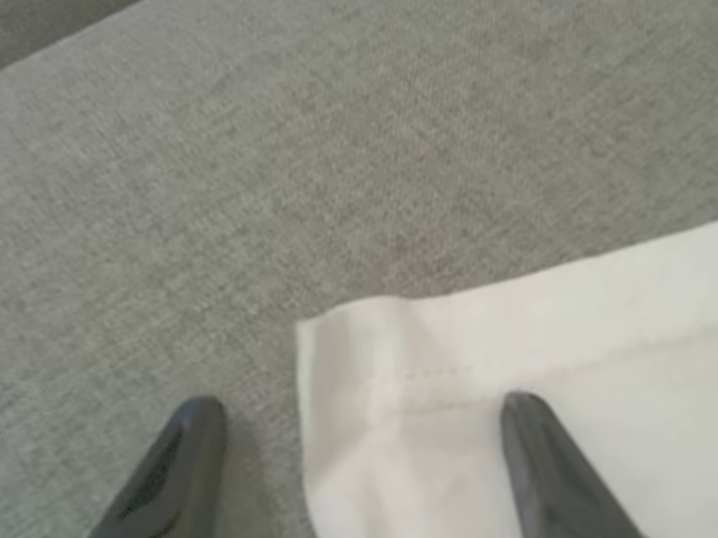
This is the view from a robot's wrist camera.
Which would the camera see as farther away: pixel (225, 128) or pixel (257, 509)?
pixel (225, 128)
Distance from pixel (240, 222) to pixel (108, 260) in cm?
2.3 cm
What's the camera's distance to pixel (240, 222) in cm?
12.5 cm
how far is pixel (225, 128) from pixel (257, 509) in real life
In cm, please.
7.2 cm
In this picture, how far from the camera is pixel (634, 173) in cm?
12.9 cm
